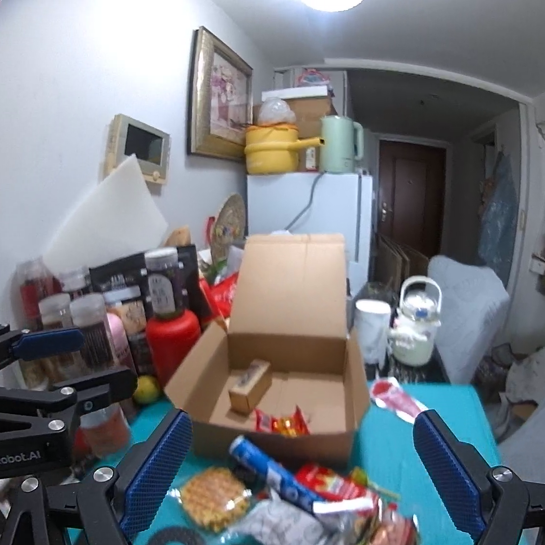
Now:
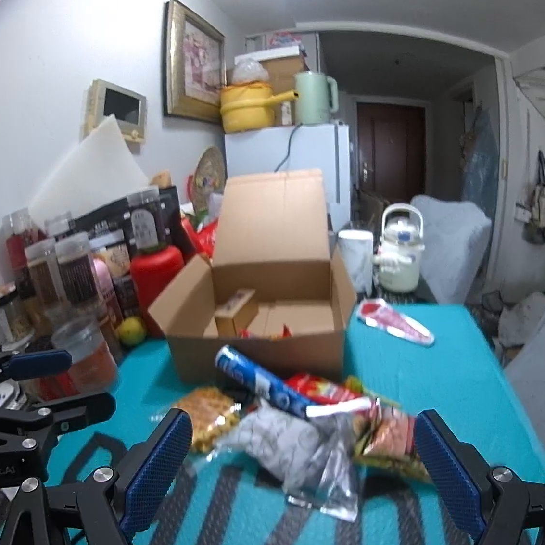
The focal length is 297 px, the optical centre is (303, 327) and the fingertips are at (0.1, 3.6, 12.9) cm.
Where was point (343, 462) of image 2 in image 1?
out of view
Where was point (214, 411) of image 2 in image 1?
[226, 495]
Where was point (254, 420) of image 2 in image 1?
[265, 513]
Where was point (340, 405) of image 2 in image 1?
[344, 503]
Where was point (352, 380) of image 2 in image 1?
[357, 472]
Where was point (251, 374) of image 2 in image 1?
[263, 467]
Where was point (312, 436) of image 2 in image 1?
[316, 530]
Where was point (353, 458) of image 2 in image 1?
out of view
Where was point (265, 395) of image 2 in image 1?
[275, 486]
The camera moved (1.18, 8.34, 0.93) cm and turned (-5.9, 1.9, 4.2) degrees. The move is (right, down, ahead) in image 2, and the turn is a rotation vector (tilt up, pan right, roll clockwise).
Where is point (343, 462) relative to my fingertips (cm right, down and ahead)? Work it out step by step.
Same point in image 1: out of view, so can't triangulate
Depth ≈ 24.5 cm
Right of the camera ≈ 3.6 cm
Down from the camera ≈ 12.2 cm
From the fingertips = (right, down, depth) - fingertips = (3.6, 12.2, 24.5) - (0.1, 3.6, 12.9) = (3.5, 8.6, 11.6) cm
Would the fingertips close on that exact spot? no
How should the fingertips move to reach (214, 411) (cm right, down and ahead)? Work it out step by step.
Same point in image 1: (226, 495)
Lens distortion: too large to triangulate
Depth ≈ 32.1 cm
Right of the camera ≈ -10.2 cm
Down from the camera ≈ 9.7 cm
From the fingertips = (right, down, depth) - fingertips = (-10.2, 9.7, 32.1) - (0.1, 3.6, 12.9) = (-10.3, 6.1, 19.2) cm
Would the fingertips close on that exact spot? no
